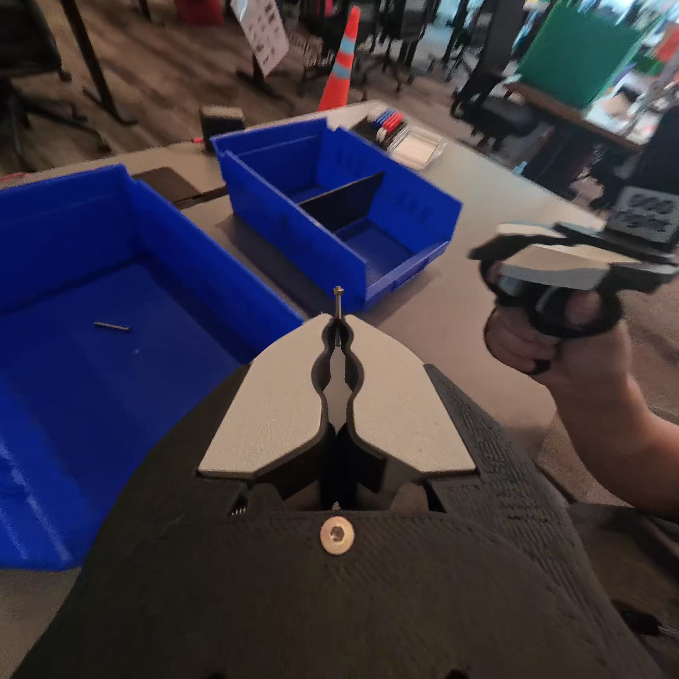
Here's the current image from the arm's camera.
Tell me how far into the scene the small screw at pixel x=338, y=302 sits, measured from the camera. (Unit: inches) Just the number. 6.0
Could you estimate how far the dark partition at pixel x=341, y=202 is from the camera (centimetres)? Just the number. 42.1
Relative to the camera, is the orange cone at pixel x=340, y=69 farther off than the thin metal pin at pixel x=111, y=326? yes
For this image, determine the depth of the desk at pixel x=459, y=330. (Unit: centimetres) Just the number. 40.4
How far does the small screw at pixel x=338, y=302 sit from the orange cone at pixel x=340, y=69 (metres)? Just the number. 2.290
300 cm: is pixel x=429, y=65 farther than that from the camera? yes
